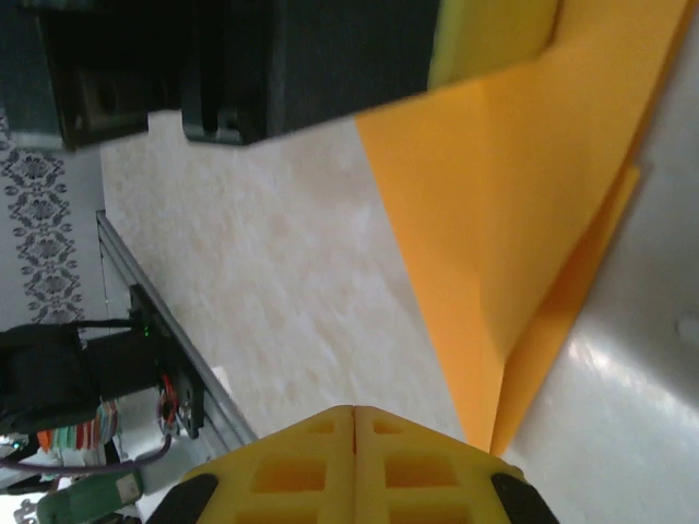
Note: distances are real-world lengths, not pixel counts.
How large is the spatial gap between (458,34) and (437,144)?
54mm

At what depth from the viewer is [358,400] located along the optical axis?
191mm

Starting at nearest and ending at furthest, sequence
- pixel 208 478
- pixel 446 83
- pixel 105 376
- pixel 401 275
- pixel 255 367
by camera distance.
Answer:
1. pixel 208 478
2. pixel 446 83
3. pixel 401 275
4. pixel 255 367
5. pixel 105 376

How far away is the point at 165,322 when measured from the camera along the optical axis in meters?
0.417

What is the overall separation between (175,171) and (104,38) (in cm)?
27.2

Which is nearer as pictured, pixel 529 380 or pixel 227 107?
pixel 227 107

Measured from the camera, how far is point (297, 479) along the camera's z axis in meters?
0.073

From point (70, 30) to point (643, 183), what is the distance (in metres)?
0.115

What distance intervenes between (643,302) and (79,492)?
831 millimetres

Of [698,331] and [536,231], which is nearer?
[698,331]

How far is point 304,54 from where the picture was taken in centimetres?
8.4

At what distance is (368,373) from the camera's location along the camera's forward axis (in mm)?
182

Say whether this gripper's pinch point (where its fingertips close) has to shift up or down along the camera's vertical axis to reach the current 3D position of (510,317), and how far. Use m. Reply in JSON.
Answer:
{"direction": "up", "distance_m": 0.021}

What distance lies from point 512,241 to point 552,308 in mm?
20

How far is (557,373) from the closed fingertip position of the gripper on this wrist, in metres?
0.061

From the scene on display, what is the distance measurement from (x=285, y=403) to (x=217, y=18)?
0.206 m

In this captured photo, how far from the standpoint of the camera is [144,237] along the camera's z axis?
1.435 ft

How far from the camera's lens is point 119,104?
0.081 meters

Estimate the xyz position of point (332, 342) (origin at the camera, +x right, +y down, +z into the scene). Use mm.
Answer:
(-8, 35, 199)

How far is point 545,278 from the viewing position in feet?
0.365

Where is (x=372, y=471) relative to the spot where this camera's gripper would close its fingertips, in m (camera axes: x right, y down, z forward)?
(0.003, -0.004, -0.028)

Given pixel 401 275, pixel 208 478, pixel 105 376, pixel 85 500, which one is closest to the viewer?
pixel 208 478

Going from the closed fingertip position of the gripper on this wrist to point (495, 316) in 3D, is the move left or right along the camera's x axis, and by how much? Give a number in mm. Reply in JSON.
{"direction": "right", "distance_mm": 42}

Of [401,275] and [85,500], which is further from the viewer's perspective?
[85,500]

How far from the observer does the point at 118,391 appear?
0.396 m

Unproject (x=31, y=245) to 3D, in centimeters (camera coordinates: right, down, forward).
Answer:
(-45.3, -3.1, 60.3)

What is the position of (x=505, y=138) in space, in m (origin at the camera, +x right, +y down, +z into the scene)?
(0.042, -0.034, 0.115)
